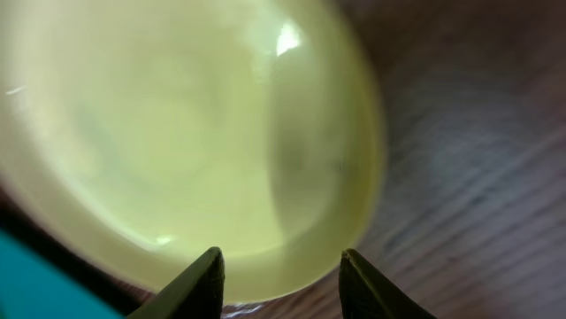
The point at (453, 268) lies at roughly 14.2 cm from the camera.
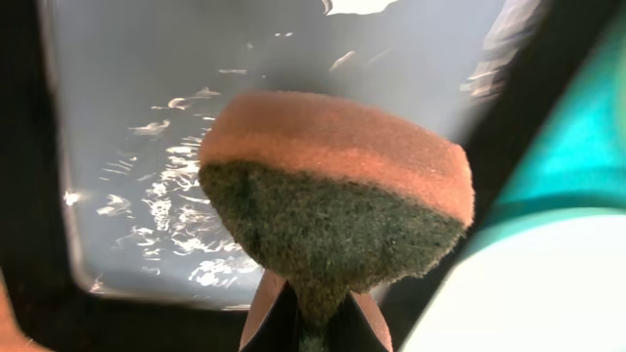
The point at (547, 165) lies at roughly 15.0 cm from the camera.
